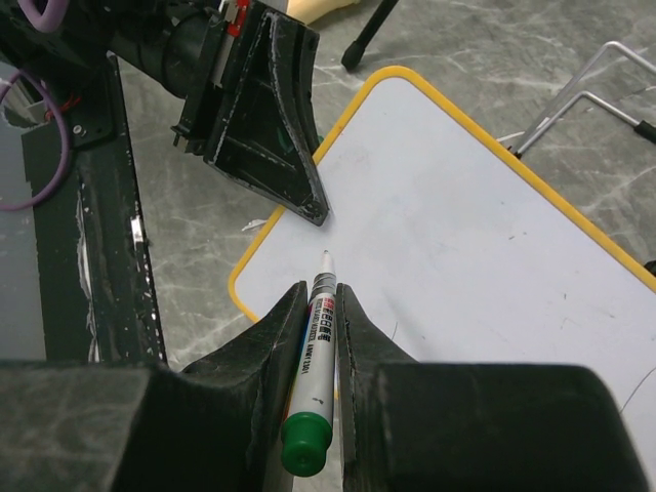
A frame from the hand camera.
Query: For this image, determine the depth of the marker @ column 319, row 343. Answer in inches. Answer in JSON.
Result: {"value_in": 4.4}
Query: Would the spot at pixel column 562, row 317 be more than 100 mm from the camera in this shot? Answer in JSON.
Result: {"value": true}
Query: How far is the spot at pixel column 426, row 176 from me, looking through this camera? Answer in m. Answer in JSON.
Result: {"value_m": 0.230}
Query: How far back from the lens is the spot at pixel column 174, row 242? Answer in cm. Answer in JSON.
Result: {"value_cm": 40.9}
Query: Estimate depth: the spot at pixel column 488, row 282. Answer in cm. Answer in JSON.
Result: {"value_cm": 23.3}
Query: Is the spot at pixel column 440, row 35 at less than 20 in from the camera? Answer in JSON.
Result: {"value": true}
